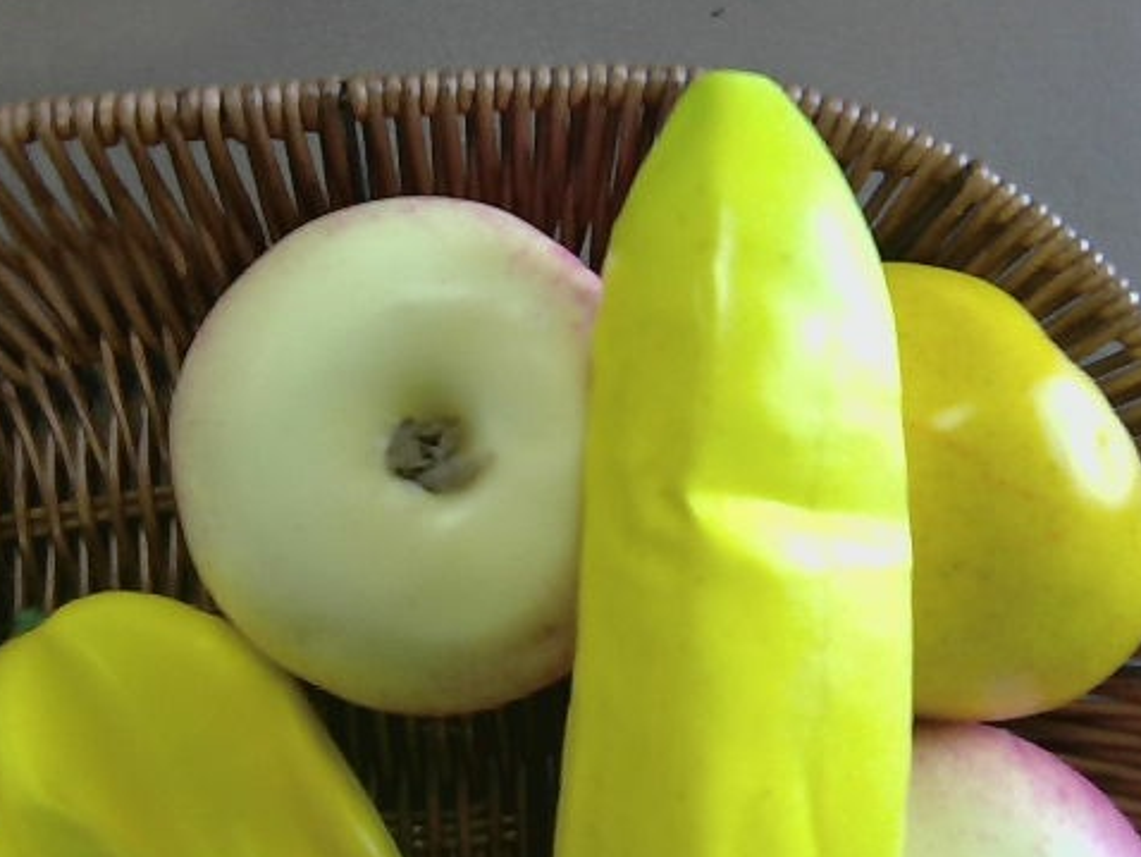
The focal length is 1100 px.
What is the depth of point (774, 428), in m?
0.118
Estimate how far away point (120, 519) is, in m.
0.211
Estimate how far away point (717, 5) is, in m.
0.234
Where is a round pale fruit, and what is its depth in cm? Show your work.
Pixel: (380, 397)
Edges: (359, 702), (396, 199)
Apparent size = √((396 − 359)² + (702 − 199)²) = 504 px
Physical size ≈ 7.2 cm
Depth = focal length × physical size ÷ apparent size = 1100 × 7.2 ÷ 504 = 15.7 cm
